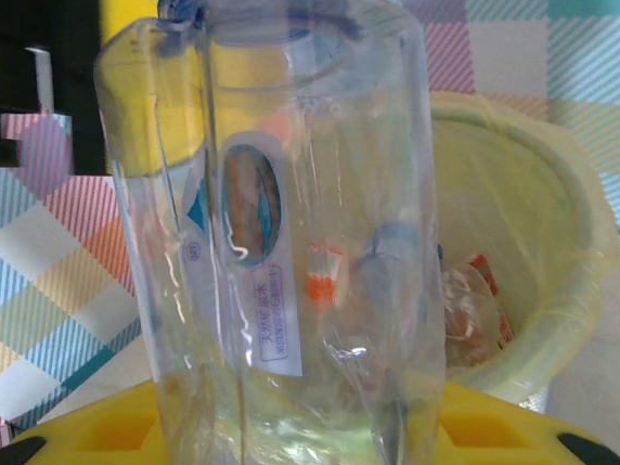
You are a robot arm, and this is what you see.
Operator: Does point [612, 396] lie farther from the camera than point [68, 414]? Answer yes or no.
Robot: yes
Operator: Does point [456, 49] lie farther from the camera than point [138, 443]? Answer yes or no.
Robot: yes
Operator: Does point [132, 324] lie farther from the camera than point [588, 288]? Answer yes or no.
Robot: yes
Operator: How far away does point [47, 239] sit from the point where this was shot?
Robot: 59.6 centimeters
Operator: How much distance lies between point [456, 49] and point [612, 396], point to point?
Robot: 40.4 centimeters
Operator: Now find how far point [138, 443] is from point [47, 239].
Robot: 63.6 centimeters
